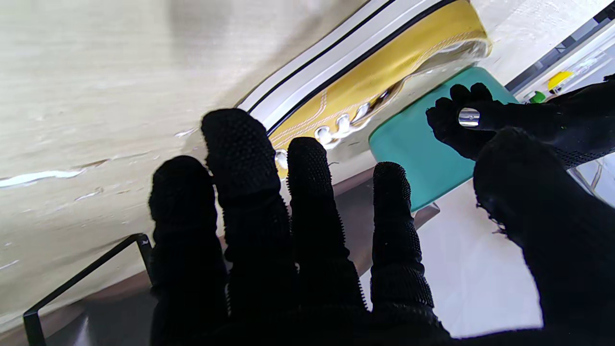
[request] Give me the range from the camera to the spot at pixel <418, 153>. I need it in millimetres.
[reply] The spot at pixel <418, 153> is at a depth of 405 mm.
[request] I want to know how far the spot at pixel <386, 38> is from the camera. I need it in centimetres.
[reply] In this image, the depth of the spot at pixel <386, 38> is roughly 16.8 cm.
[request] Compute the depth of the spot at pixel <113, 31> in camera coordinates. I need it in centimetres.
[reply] The spot at pixel <113, 31> appears at a camera distance of 10.9 cm.
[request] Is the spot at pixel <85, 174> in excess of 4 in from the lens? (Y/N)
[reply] Y.
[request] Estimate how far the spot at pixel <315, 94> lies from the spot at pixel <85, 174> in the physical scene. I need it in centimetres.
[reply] The actual distance between the spot at pixel <85, 174> and the spot at pixel <315, 94> is close to 16.1 cm.
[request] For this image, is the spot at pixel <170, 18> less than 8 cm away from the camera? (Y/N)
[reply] N.
